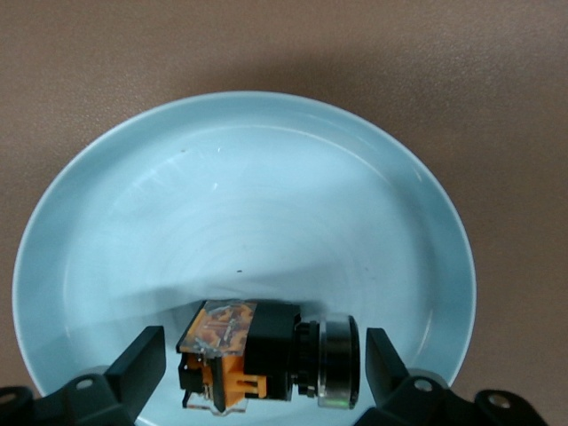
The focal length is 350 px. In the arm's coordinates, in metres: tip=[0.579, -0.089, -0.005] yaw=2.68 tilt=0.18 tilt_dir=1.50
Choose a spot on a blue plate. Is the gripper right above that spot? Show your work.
Blue plate: pixel (239, 203)
Where the gripper would land: (265, 346)
Gap right in the image ≈ -0.008 m
Gap up in the image ≈ 0.072 m
Image right, in the arm's axes = (cos(yaw), sin(yaw)) = (cos(2.68), sin(2.68)) = (-0.895, 0.445)
Image up, in the arm's axes = (-sin(yaw), cos(yaw)) = (-0.445, -0.895)
Move = gap right × image right + gap up × image up = -0.008 × (-0.895, 0.445) + 0.072 × (-0.445, -0.895) = (-0.025, -0.068) m
New position = tip + move = (0.579, -0.089) + (-0.025, -0.068) = (0.554, -0.157) m
Distance to move = √((-0.025)² + (-0.068)²) = 0.072 m
Lined up (within 0.02 m)? 0.072 ≥ 0.02, so no
